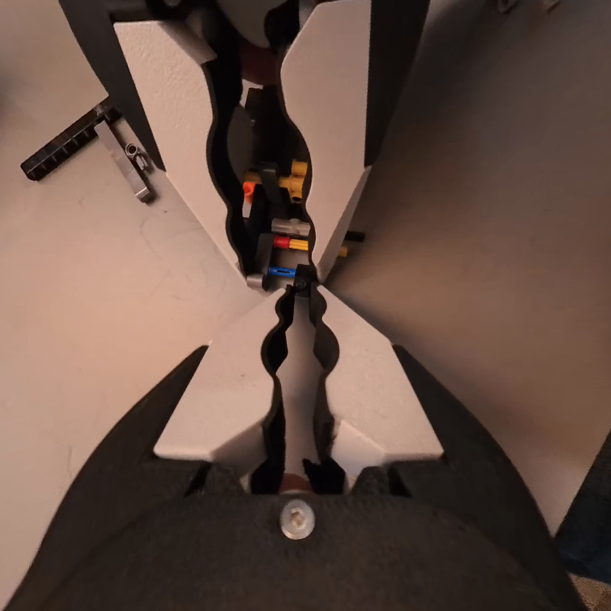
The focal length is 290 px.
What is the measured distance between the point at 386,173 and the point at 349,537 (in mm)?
167

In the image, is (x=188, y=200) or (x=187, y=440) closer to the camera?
(x=187, y=440)

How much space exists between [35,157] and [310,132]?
17.9 centimetres

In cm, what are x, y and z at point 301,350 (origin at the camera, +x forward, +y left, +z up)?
(15.5, 0.2, -2.5)

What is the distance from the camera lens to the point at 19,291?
16.9 centimetres

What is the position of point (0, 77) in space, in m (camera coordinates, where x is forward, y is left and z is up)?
(0.188, 0.194, 0.145)

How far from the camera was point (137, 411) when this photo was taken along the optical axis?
2.77 inches

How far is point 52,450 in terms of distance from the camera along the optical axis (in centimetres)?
15.5

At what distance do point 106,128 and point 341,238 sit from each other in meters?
0.15

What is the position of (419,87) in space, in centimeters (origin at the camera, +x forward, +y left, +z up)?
(16.9, -6.4, 12.1)

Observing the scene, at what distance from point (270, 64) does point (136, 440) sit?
0.14 metres

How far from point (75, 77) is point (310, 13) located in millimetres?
188

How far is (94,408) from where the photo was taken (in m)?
0.16

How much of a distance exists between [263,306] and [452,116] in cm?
15.1

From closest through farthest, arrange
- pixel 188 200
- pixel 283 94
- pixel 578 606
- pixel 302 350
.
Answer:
pixel 578 606 → pixel 283 94 → pixel 188 200 → pixel 302 350

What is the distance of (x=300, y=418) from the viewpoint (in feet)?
0.49

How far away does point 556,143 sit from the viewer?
0.16 m

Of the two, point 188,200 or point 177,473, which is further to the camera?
point 188,200

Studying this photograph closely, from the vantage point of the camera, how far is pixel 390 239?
160mm

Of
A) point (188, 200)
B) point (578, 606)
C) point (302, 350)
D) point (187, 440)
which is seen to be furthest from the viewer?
point (302, 350)

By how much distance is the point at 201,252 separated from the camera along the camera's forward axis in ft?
0.54

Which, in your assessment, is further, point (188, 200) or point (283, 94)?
point (188, 200)

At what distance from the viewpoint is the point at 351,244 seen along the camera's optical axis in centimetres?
16.0
